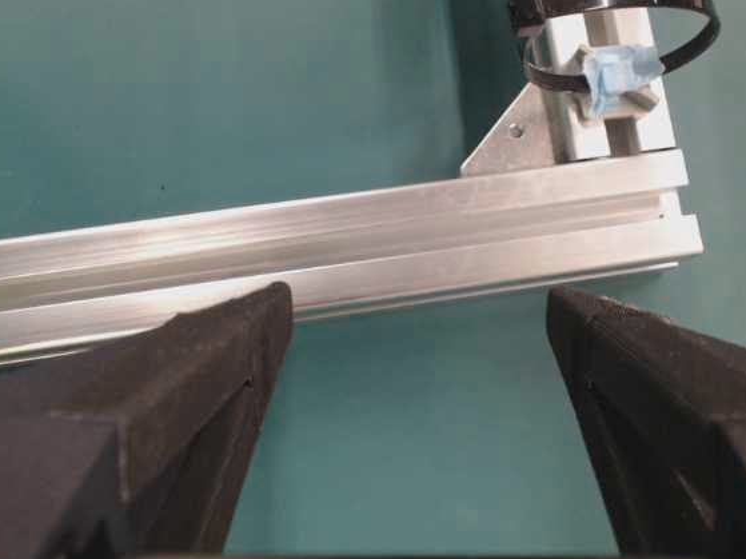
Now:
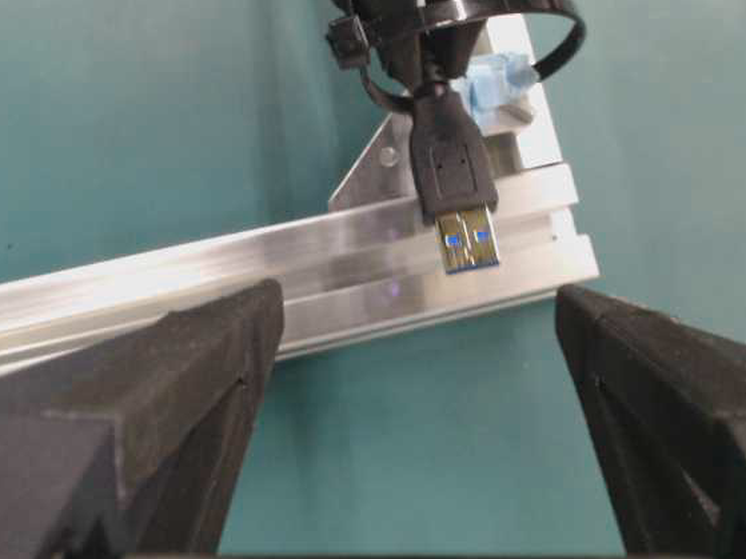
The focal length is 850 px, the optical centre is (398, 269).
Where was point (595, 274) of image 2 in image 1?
[700, 249]
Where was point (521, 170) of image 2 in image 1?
[637, 152]
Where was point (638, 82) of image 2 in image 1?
[742, 84]
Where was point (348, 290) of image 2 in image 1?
[473, 245]
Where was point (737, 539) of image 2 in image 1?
on the gripper
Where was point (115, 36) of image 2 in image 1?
[266, 1]
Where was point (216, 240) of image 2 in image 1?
[358, 190]
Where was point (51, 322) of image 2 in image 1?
[207, 249]
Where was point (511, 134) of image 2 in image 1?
[632, 118]
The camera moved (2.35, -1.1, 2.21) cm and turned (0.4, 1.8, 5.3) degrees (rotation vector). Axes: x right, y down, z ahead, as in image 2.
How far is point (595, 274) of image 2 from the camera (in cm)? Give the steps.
Match in image 1: (700, 249)
Lens distortion: small
Without the rotation = (700, 249) rotated by (-0.4, -1.8, -5.3) degrees = (667, 229)
Disparity in x = 667 - 595 = 72 px
Pixels from centre = 667 - 398 = 269 px
Depth = (focal length × move right - pixels from centre × move ahead) / disparity = (850 × 2.35 - 269 × 2.21) / 72 = (1997.5 - 594.49) / 72 = 1403.01 / 72 = 19.5 cm
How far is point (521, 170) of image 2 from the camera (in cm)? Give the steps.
Match in image 1: (637, 152)
Lens distortion: small
Without the rotation = (637, 152) rotated by (-0.4, -1.8, -5.3) degrees = (597, 139)
Disparity in x = 597 - 521 = 76 px
Pixels from centre = 597 - 398 = 199 px
Depth = (focal length × move right - pixels from centre × move ahead) / disparity = (850 × 2.35 - 199 × 2.21) / 76 = (1997.5 - 439.79) / 76 = 1557.71 / 76 = 20.5 cm
